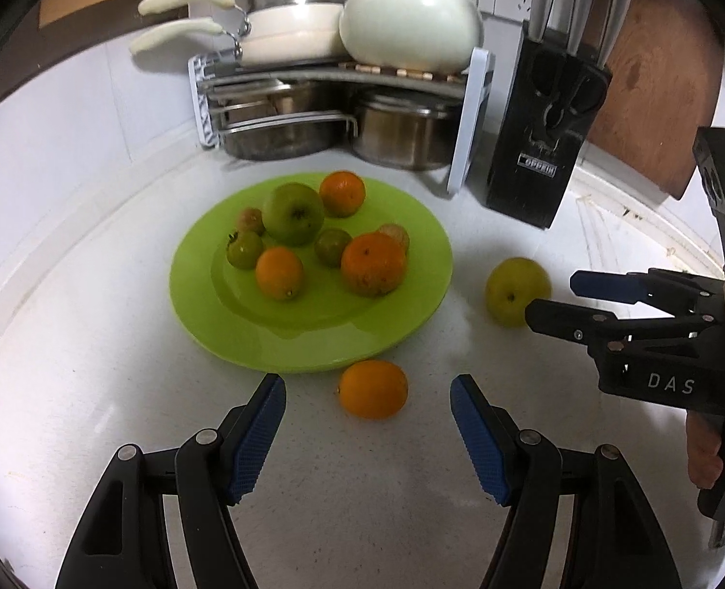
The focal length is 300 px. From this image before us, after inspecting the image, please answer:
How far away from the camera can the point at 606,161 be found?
319 millimetres

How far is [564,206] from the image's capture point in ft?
1.108

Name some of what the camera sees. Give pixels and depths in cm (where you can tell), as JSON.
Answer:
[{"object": "white counter", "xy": [105, 360]}, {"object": "small loose orange", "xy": [372, 388], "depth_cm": 14.1}]

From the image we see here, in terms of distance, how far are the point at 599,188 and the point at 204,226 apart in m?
0.548

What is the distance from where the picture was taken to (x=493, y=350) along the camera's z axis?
0.609 feet

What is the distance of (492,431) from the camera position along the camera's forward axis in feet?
0.247

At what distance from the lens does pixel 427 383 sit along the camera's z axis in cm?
17.0

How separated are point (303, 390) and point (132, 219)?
1.040ft

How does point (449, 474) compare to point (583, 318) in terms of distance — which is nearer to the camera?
point (583, 318)

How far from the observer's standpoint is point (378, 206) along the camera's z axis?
26.9 centimetres

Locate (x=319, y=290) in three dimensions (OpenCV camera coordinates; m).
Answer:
(-0.030, -0.003, 0.208)

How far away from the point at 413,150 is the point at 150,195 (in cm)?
35.8

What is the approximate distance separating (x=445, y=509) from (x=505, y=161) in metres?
0.306

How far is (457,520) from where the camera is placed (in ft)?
0.379

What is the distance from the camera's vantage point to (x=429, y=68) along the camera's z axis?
22.7cm

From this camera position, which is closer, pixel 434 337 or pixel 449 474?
pixel 449 474

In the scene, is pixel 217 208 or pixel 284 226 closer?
pixel 284 226

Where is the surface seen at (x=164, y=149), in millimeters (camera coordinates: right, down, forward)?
(-301, -222, 338)
